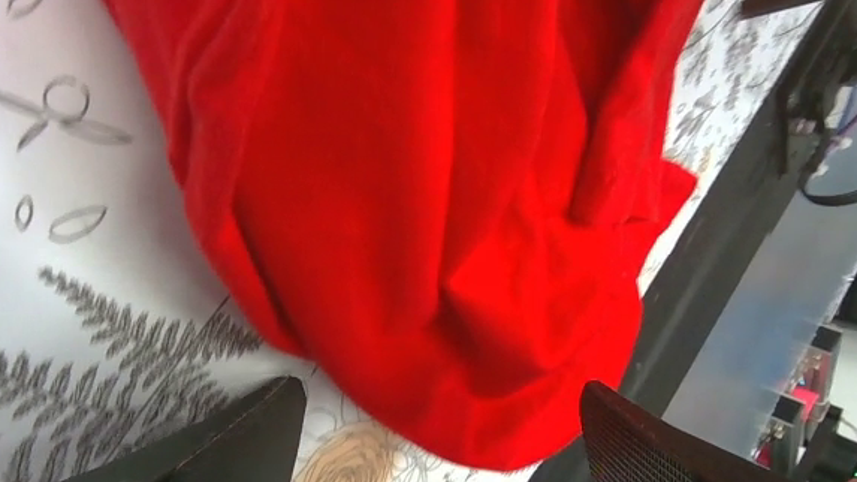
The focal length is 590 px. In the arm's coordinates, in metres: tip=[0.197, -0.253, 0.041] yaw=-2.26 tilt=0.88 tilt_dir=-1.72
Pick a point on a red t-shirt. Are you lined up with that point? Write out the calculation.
Red t-shirt: at (431, 190)
Going straight down, the gripper lands at: (419, 381)
Error right in the image ≈ -0.017 m (measured parallel to the ground, though from here the point appears right of the landing spot)
Error up in the image ≈ 0.057 m
Image right, in the arm's axes = (cos(yaw), sin(yaw)) = (cos(-2.26), sin(-2.26)) = (-0.636, -0.772)
Image up, in the arm's axes = (-sin(yaw), cos(yaw)) = (0.772, -0.636)
Move = error right × image right + error up × image up = -0.017 × (-0.636, -0.772) + 0.057 × (0.772, -0.636) = (0.055, -0.023) m
Target = tip + move = (0.197, -0.253) + (0.055, -0.023) = (0.252, -0.276) m
Length of the move = √(0.055² + (-0.023)²) = 0.060 m
Lined up (within 0.02 m)? 0.060 ≥ 0.02, so no
